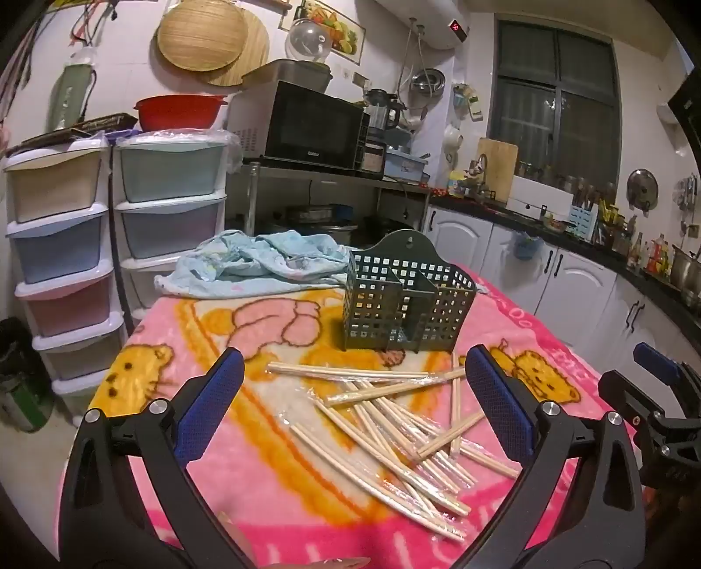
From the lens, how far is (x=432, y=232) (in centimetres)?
161.0

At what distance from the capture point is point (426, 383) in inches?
11.95

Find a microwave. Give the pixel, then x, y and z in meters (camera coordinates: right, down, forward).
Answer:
(311, 123), at (-0.126, -0.507, 0.774)

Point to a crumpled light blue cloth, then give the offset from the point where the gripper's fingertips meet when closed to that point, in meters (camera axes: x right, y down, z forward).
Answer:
[259, 263], offset (-0.176, -0.064, 0.373)

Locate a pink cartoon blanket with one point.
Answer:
(246, 473)

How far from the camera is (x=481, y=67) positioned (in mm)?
1510

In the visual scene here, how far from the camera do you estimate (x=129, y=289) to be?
1.936 ft

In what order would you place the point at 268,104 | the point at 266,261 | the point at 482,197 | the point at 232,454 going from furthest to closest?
1. the point at 482,197
2. the point at 268,104
3. the point at 266,261
4. the point at 232,454

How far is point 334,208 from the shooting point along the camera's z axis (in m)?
1.262

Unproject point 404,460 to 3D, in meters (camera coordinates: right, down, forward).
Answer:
(0.051, 0.170, 0.207)

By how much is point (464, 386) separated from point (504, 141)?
2.182 meters

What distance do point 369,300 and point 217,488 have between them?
0.271 metres

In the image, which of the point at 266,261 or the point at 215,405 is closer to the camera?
the point at 215,405

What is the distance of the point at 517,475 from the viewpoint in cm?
17.6

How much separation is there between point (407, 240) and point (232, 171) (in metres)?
0.611

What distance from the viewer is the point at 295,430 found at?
0.224 m

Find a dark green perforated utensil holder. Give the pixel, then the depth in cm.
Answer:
(408, 302), 36.9 cm

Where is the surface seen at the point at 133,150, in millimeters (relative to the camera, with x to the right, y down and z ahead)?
(-518, -307, 435)

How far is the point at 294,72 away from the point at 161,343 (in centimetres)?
82.7

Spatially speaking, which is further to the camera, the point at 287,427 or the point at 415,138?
the point at 415,138

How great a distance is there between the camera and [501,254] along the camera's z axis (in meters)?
1.354
